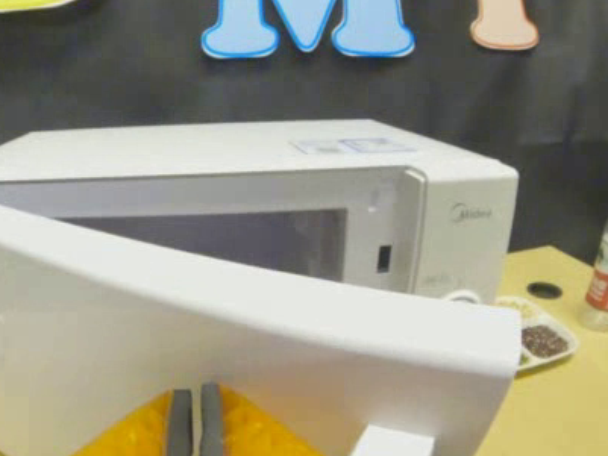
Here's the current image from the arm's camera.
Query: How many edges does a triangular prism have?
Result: A triangular prism has 9 edges.
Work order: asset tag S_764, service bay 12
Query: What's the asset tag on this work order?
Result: The asset tag is S_764.
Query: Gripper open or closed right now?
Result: Looks nearly closed, tips almost together.
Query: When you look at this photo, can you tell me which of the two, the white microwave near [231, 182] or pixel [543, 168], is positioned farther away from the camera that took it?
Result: Pixel [543, 168]
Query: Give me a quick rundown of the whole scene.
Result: A white Midea microwave sits on a light tabletop with its door swung open toward the camera. Behind it is a dark backdrop with colorful cutout letters, and to the right there's a white divided dish with food in it and part of a bottle. Orange gripper fingers show at the bottom edge.
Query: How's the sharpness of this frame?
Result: A bit soft and low-res.
